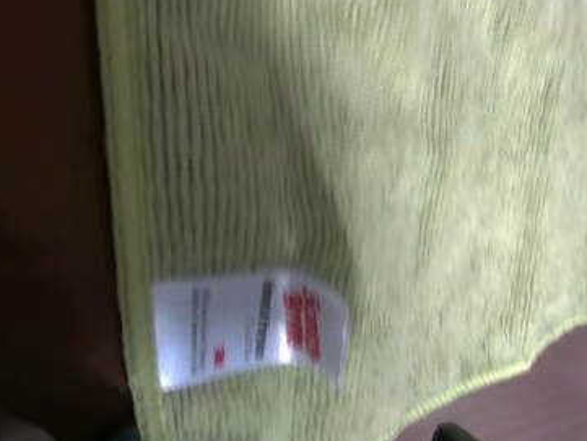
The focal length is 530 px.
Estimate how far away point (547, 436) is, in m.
0.25
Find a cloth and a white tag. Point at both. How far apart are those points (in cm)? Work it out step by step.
Cloth: at (395, 130), depth ≈ 12.2 cm
White tag: at (239, 321), depth ≈ 10.3 cm
Gap across the image ≈ 5.4 cm
Depth gap = 12.2 − 10.3 = 1.9 cm
Distance = √(gap across the image² + depth gap²) = √(5.4² + 1.9²) = 5.7 cm
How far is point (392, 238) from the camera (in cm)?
13.0
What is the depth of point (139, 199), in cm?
8.8
